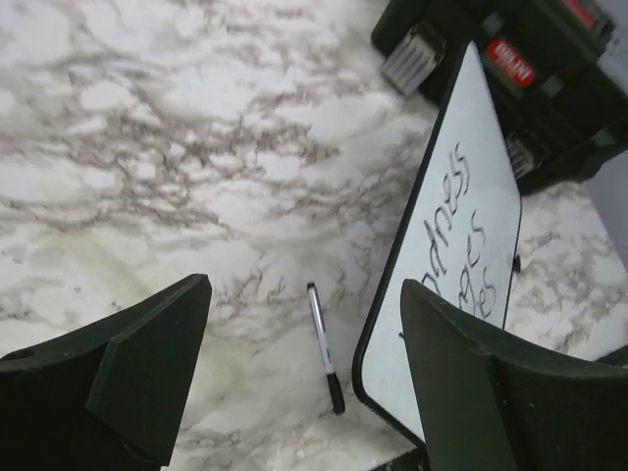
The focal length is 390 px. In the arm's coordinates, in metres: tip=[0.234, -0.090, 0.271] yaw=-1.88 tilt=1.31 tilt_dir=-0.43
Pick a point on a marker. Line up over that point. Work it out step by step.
Marker: at (315, 303)
Where the gripper would land: (199, 359)
Gap right in the picture ~ 0.119 m
Gap up in the picture ~ 0.065 m
Picture right, in the arm's axes = (cos(yaw), sin(yaw)) = (cos(-1.88), sin(-1.88)) = (-0.304, -0.953)
Picture up, in the arm's axes = (-sin(yaw), cos(yaw)) = (0.953, -0.304)
Move = gap right * picture right + gap up * picture up = 0.119 * (-0.304, -0.953) + 0.065 * (0.953, -0.304) = (0.026, -0.133) m
Goal = tip + move = (0.234, -0.090) + (0.026, -0.133) = (0.260, -0.223) m
Length of the move = sqrt(0.026**2 + (-0.133)**2) = 0.136 m
Already lined up (within 0.02 m)? 0.136 >= 0.02, so no
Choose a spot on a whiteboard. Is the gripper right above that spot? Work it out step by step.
Whiteboard: at (454, 245)
Where the gripper would land: (199, 359)
Gap right in the picture ~ 0.213 m
Gap up in the picture ~ 0.104 m
Picture right, in the arm's axes = (cos(yaw), sin(yaw)) = (cos(-1.88), sin(-1.88)) = (-0.304, -0.953)
Picture up, in the arm's axes = (-sin(yaw), cos(yaw)) = (0.953, -0.304)
Move = gap right * picture right + gap up * picture up = 0.213 * (-0.304, -0.953) + 0.104 * (0.953, -0.304) = (0.034, -0.235) m
Goal = tip + move = (0.234, -0.090) + (0.034, -0.235) = (0.268, -0.325) m
Length of the move = sqrt(0.034**2 + (-0.235)**2) = 0.237 m
Lined up (within 0.02 m)? 0.237 >= 0.02, so no
